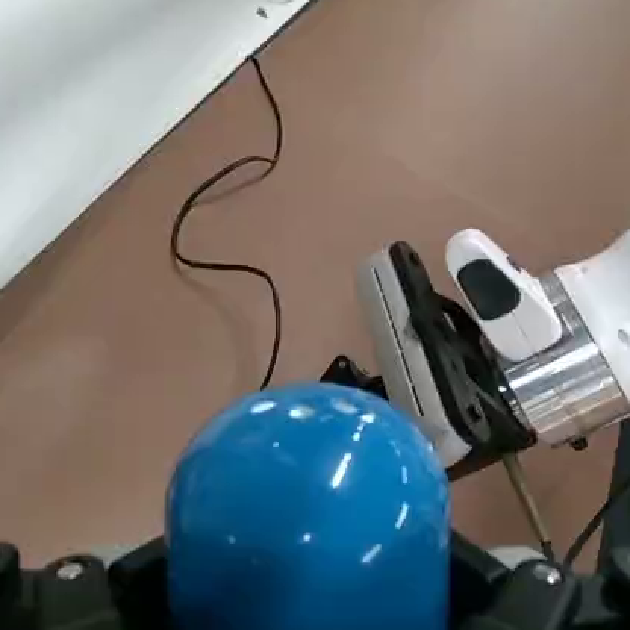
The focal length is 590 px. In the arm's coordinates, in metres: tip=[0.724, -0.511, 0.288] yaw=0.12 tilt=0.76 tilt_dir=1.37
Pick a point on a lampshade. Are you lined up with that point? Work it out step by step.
Lampshade: at (308, 505)
Going straight down, the gripper lands at: (329, 500)
Error right in the picture ≈ -0.015 m
Error up in the picture ≈ -0.015 m
Picture right, in the arm's axes = (cos(yaw), sin(yaw)) = (cos(0.12), sin(0.12)) = (0.993, 0.120)
Picture up, in the arm's axes = (-sin(yaw), cos(yaw)) = (-0.120, 0.993)
Move = error right * picture right + error up * picture up = -0.015 * (0.993, 0.120) + (-0.015) * (-0.120, 0.993) = (-0.013, -0.017) m
New position = tip + move = (0.724, -0.511) + (-0.013, -0.017) = (0.711, -0.528) m
Distance to move = sqrt((-0.013)^2 + (-0.017)^2) = 0.021 m
Lined up (within 0.02 m)? 0.021 >= 0.02, so no
